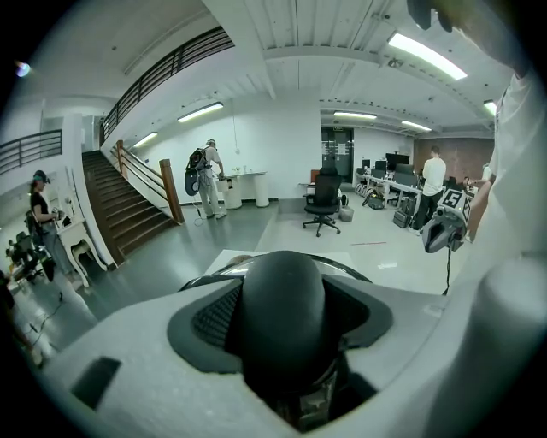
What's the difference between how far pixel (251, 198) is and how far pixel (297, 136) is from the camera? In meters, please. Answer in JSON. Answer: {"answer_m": 0.63}
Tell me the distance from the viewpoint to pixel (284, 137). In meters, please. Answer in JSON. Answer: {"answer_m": 2.61}
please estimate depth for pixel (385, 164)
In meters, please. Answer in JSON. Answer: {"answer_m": 2.92}
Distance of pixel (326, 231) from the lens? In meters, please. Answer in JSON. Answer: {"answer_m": 2.23}
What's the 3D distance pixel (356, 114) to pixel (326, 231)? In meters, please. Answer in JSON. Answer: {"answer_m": 3.03}
